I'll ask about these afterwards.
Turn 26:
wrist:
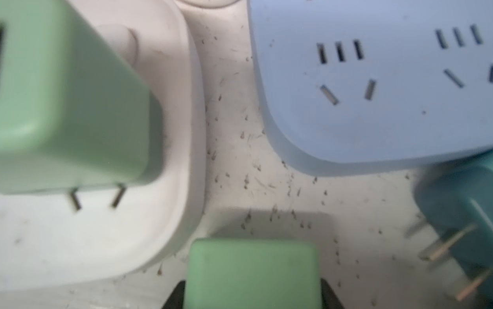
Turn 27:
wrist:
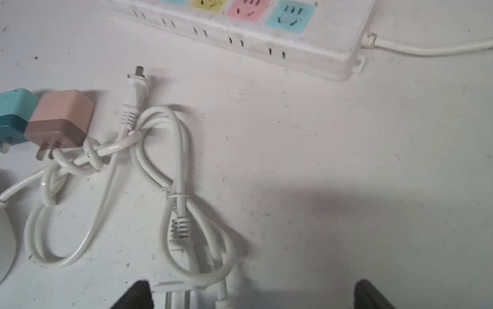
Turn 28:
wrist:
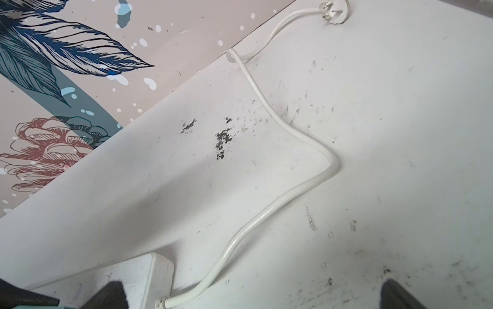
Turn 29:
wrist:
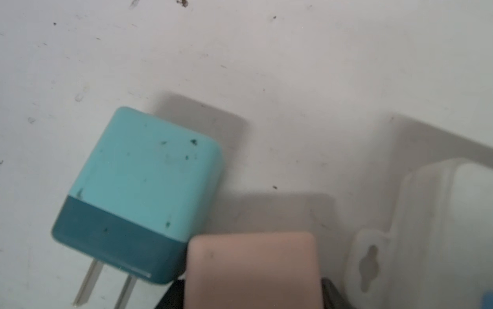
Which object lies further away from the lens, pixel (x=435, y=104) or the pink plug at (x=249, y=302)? Pixel (x=435, y=104)
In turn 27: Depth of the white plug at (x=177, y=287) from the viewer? Approx. 16.8 centimetres
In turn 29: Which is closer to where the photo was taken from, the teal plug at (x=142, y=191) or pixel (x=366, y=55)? The teal plug at (x=142, y=191)
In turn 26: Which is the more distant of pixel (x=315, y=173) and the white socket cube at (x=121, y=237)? Pixel (x=315, y=173)
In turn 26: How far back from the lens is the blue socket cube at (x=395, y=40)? Approx. 8.8 centimetres
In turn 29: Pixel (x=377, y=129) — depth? Approx. 11.2 centimetres
